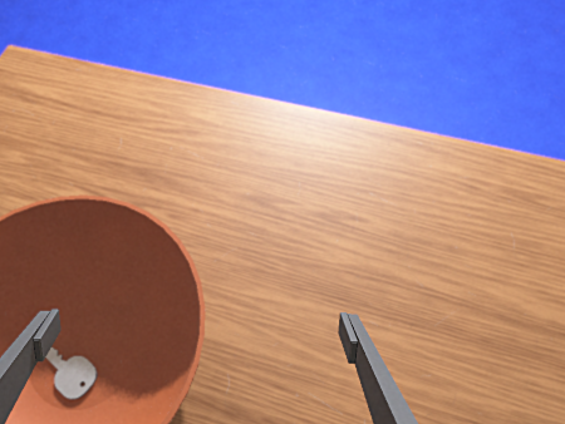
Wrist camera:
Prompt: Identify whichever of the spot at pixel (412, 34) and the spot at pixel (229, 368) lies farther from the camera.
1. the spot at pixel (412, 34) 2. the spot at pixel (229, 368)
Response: 1

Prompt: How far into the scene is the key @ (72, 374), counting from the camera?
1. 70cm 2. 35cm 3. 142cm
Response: 2

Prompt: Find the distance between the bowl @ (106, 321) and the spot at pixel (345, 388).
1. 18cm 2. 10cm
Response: 1

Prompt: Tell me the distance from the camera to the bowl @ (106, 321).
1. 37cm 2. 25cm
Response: 1

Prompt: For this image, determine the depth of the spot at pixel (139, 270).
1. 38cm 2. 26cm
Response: 1

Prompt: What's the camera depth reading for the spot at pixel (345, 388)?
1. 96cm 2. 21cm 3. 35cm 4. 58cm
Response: 3

